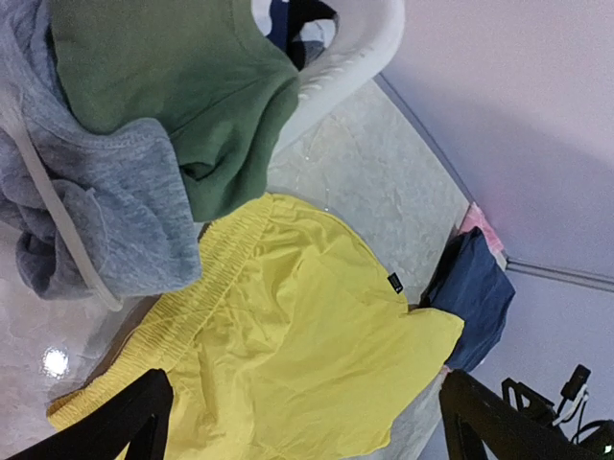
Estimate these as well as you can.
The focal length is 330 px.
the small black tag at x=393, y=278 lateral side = Right
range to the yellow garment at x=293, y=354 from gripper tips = 291 millimeters
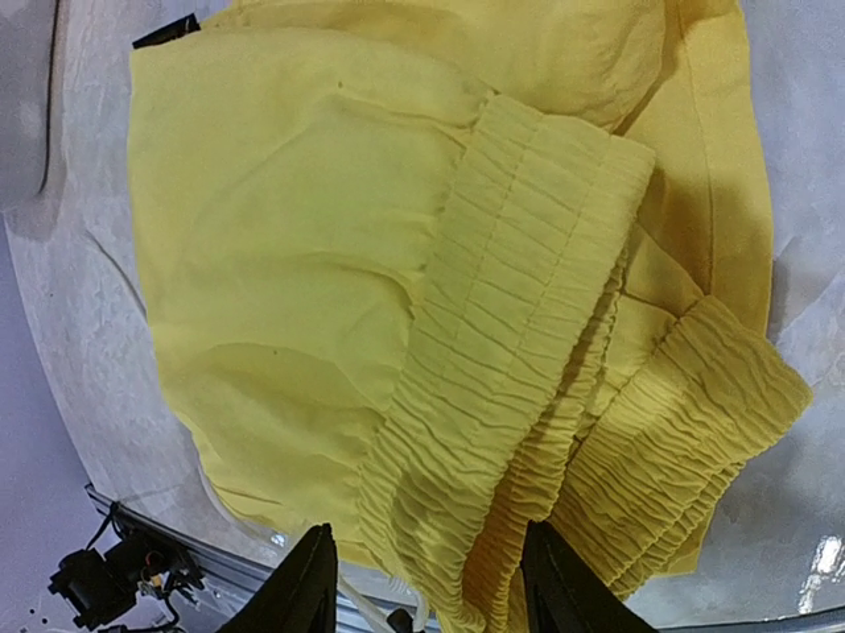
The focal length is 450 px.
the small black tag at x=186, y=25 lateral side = Left
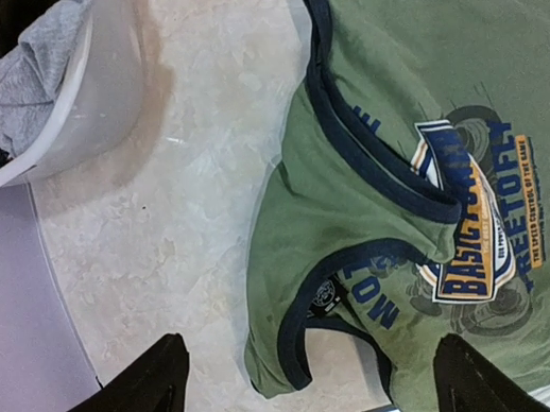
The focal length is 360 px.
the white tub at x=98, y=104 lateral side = Left
